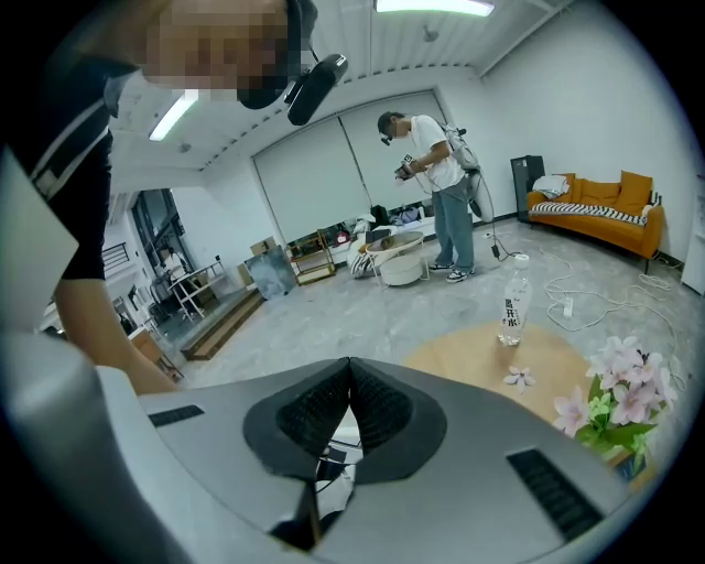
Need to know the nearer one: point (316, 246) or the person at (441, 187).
The person at (441, 187).

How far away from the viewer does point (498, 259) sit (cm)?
138.0 cm.

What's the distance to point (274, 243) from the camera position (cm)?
284.2 cm.

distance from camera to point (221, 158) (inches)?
87.4 in.

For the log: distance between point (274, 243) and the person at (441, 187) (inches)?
107.7 in.

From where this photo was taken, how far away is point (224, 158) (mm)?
2223 mm.

